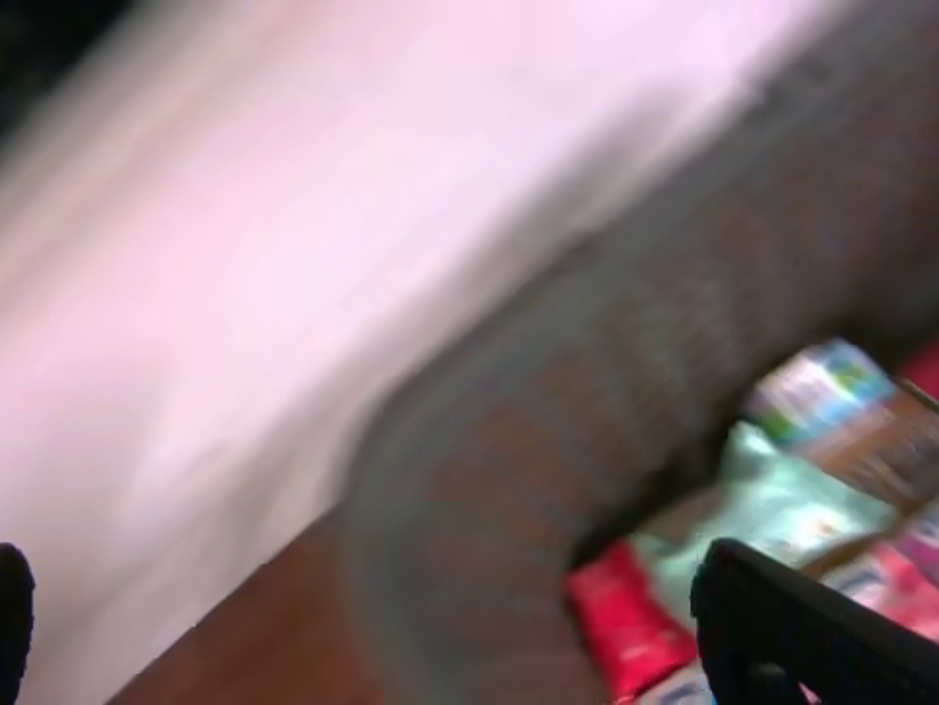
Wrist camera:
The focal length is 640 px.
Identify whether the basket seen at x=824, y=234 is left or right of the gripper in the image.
Right
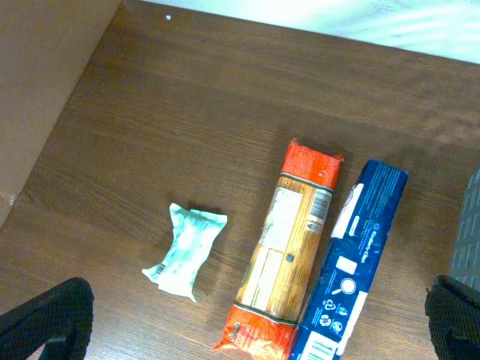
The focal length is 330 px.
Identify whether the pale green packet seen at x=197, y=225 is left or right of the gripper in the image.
Left
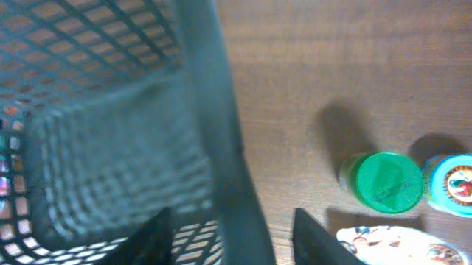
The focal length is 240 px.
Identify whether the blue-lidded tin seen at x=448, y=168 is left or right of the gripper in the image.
Right
